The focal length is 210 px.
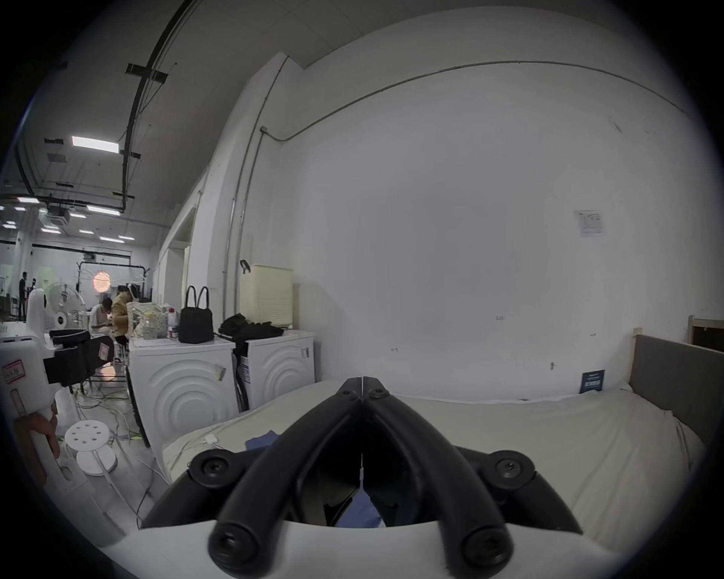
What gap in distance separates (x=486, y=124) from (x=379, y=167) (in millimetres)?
915

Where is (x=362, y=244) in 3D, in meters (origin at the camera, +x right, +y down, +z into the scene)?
(0.008, -0.351, 1.639)

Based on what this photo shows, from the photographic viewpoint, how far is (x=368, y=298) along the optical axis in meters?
1.581

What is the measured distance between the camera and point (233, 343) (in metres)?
0.935

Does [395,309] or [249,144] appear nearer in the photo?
[395,309]

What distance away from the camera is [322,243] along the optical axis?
1.943 meters

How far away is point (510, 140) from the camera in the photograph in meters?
0.929

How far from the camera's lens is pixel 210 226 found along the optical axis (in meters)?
1.834

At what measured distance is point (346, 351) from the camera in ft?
5.509

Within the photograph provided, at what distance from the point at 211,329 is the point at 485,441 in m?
1.368

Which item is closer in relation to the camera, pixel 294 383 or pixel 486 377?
pixel 486 377

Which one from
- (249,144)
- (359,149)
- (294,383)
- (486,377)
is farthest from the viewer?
(249,144)

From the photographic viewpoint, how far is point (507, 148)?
0.952 m

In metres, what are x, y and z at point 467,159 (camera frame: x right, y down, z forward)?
(0.696, -0.858, 1.131)

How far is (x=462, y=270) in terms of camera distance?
1165 mm

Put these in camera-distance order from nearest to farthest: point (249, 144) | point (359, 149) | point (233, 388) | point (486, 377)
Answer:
point (233, 388) < point (486, 377) < point (359, 149) < point (249, 144)

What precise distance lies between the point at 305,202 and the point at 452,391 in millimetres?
2217

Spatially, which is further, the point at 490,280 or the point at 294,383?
the point at 294,383

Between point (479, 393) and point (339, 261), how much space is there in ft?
4.707

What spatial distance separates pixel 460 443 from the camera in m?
0.612

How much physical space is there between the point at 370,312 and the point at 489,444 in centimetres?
115.1

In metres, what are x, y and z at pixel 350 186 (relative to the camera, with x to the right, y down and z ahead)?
(-0.102, -0.920, 1.768)

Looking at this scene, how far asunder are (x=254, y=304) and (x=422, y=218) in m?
1.289
